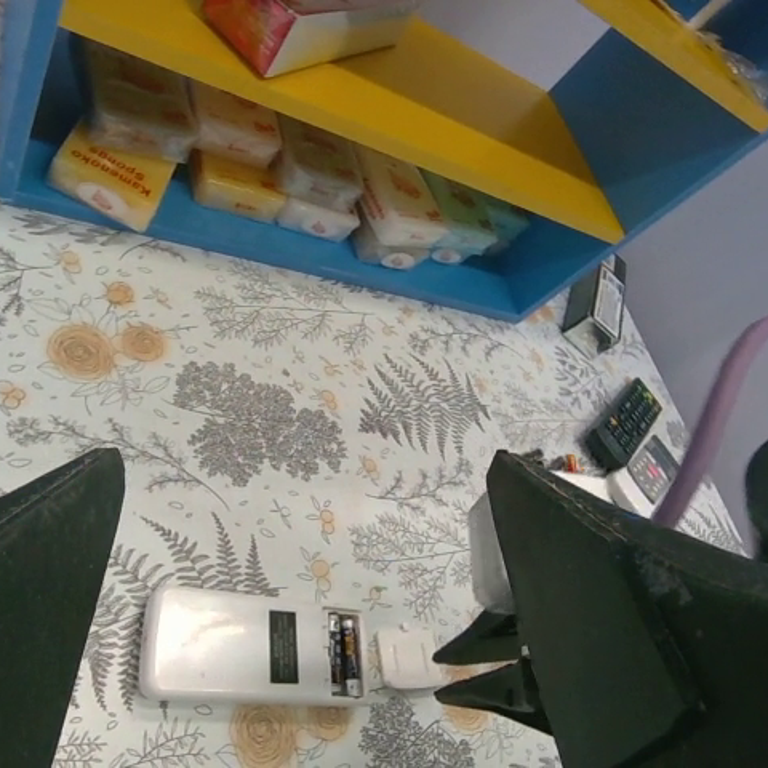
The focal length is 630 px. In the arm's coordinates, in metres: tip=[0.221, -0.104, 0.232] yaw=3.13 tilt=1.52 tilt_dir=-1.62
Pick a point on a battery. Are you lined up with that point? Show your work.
Battery: at (351, 644)
Spot straight below the gripper: (66, 653)
Error right in the image: about 0.154 m
Error up in the image: about 0.023 m
Image right, in the arm's axes = (cos(yaw), sin(yaw)) = (cos(3.13), sin(3.13)) = (-1.000, 0.012)
Image up, in the arm's axes = (-sin(yaw), cos(yaw)) = (-0.012, -1.000)
Move = error right * image right + error up * image up = 0.154 * (-1.000, 0.012) + 0.023 * (-0.012, -1.000) = (-0.154, -0.021) m
Goal = tip + move = (0.221, -0.104) + (-0.154, -0.021) = (0.067, -0.125) m
Length of the move = sqrt((-0.154)^2 + (-0.021)^2) = 0.155 m
Lined up (within 0.02 m)? 0.155 >= 0.02, so no
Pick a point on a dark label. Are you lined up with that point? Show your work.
Dark label: at (280, 620)
Spot straight below the gripper: (66, 653)
Error right in the image: about 0.104 m
Error up in the image: about 0.027 m
Image right, in the arm's axes = (cos(yaw), sin(yaw)) = (cos(3.13), sin(3.13)) = (-1.000, 0.012)
Image up, in the arm's axes = (-sin(yaw), cos(yaw)) = (-0.012, -1.000)
Move = error right * image right + error up * image up = 0.104 * (-1.000, 0.012) + 0.027 * (-0.012, -1.000) = (-0.104, -0.026) m
Goal = tip + move = (0.221, -0.104) + (-0.104, -0.026) = (0.117, -0.130) m
Length of the move = sqrt((-0.104)^2 + (-0.026)^2) = 0.107 m
Lined up (within 0.02 m)? 0.107 >= 0.02, so no
